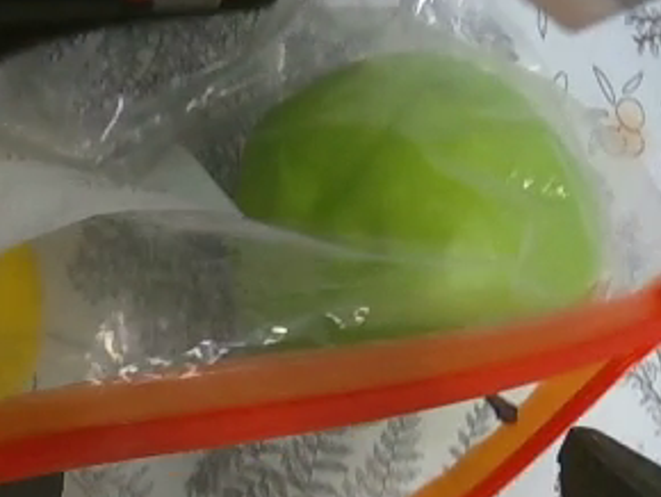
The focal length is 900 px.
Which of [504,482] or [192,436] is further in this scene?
[504,482]

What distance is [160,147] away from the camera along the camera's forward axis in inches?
8.89

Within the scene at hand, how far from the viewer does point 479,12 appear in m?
0.255

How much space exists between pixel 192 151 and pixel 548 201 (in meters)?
0.094

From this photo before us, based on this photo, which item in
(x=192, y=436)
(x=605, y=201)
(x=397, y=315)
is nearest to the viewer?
(x=192, y=436)

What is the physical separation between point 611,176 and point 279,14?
103 mm

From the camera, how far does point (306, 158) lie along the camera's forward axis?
0.178m

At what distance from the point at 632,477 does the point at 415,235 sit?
64 mm

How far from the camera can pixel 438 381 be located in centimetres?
13.8

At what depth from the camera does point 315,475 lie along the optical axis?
225 mm

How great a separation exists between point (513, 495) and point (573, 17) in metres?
0.150

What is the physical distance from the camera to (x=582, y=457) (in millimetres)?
135

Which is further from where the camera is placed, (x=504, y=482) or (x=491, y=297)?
(x=504, y=482)

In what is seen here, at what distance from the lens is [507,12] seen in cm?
25.7

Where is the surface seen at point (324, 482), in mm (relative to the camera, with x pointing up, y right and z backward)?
(-60, -1, -225)

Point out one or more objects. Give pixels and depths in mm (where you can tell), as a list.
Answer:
- zip strip (272, 384)
- bag (131, 121): 225 mm
- green fruit (429, 215): 167 mm

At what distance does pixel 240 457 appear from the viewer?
0.727 ft

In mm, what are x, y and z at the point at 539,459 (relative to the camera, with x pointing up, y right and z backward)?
(-57, 56, -238)
